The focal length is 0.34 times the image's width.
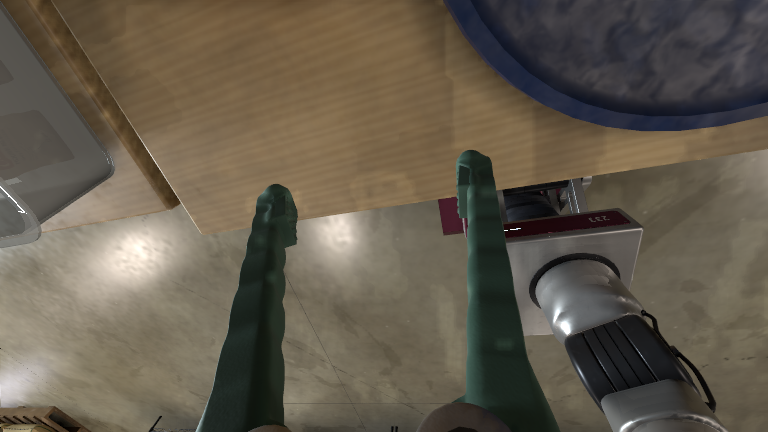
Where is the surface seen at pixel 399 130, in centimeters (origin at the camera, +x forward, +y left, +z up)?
(46.3, -2.5, 13.8)

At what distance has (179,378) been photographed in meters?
2.851

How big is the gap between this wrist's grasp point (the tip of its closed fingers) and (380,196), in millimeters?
355

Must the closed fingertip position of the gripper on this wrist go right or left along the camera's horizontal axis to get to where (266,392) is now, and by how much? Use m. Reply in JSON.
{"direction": "left", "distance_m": 0.020}

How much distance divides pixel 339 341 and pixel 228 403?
7.905 ft

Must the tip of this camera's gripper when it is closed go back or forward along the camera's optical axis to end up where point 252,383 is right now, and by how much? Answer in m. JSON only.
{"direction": "back", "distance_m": 0.108}

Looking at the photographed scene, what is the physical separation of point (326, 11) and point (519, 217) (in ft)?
2.173

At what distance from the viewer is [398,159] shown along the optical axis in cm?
48.8

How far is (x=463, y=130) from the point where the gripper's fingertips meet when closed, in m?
0.330

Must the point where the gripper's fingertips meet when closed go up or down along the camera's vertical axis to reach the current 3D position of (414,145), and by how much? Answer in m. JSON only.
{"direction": "up", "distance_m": 0.098}

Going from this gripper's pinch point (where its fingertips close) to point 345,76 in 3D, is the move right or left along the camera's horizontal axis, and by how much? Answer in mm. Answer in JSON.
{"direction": "left", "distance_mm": 52}

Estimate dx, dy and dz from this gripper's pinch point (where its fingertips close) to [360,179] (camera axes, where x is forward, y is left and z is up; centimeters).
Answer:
(34.2, 3.6, 4.7)

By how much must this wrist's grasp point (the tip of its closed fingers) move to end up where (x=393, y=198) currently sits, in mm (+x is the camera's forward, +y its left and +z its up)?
(354, -24, 14)

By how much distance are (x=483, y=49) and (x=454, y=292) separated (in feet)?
5.540

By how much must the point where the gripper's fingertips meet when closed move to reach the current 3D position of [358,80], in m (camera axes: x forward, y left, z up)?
(0.260, 0.032, 0.186)

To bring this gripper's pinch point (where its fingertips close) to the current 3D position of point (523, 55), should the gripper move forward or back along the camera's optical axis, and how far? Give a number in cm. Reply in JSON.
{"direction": "forward", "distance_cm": 18.4}

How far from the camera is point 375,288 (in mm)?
1917

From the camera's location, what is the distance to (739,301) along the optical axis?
5.378 feet

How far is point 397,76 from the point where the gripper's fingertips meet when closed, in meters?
0.315

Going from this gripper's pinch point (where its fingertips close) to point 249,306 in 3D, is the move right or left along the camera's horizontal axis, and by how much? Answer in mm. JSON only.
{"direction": "left", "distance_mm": 34}
